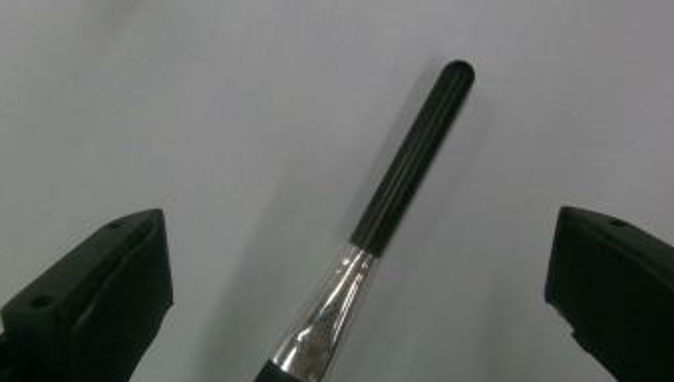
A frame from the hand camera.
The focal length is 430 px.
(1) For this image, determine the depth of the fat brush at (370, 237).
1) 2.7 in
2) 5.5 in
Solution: 2
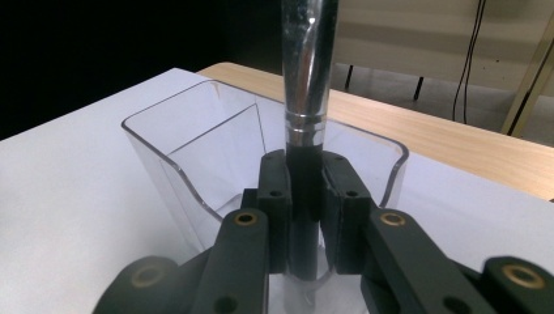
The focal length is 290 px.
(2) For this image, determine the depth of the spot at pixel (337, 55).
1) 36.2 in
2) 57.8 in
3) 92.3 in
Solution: 2
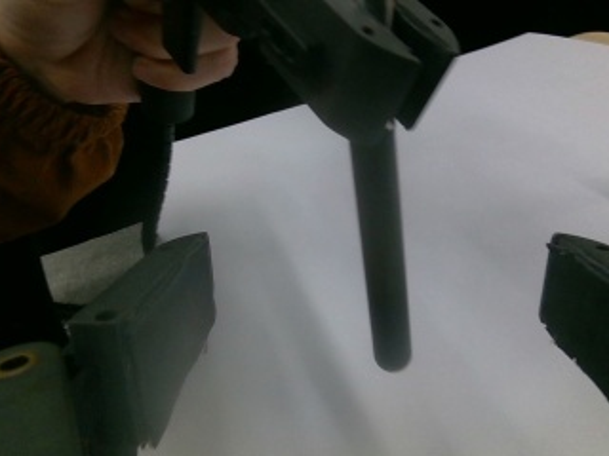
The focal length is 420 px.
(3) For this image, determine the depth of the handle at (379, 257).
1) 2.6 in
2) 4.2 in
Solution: 2
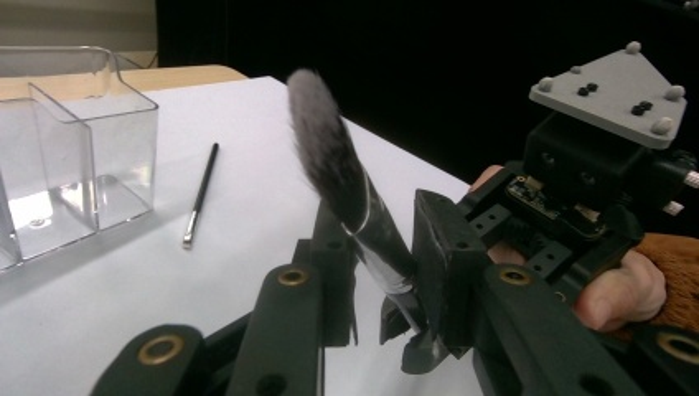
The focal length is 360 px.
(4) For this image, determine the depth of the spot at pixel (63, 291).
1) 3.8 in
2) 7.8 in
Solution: 2
